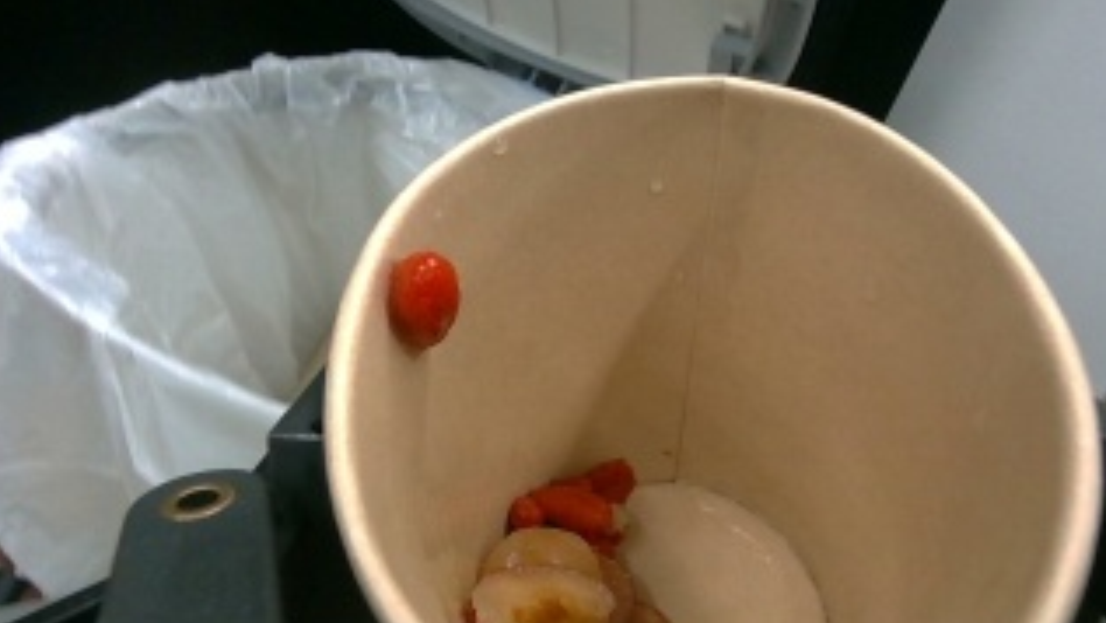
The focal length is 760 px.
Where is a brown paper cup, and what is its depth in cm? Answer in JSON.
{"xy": [761, 320], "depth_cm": 12.9}
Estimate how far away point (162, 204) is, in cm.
25.4
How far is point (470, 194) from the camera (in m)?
0.091
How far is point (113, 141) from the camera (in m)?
0.237
